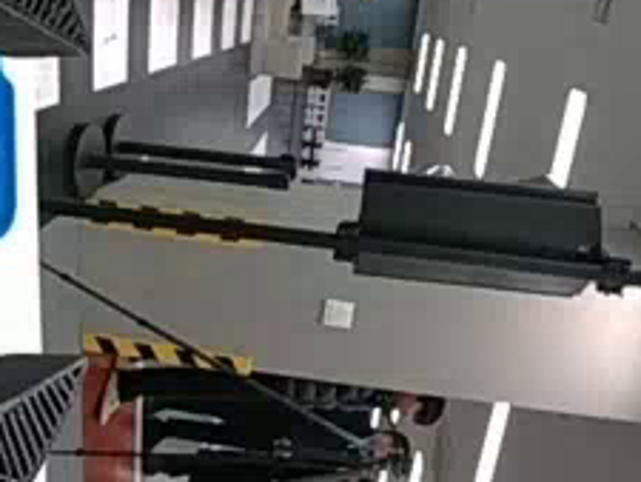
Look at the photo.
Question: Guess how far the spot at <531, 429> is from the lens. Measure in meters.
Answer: roughly 4.414 m

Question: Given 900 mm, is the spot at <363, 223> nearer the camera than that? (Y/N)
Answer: N

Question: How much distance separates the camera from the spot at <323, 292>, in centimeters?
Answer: roughly 271.2 cm

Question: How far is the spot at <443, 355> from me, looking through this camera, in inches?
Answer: roughly 109.5 in

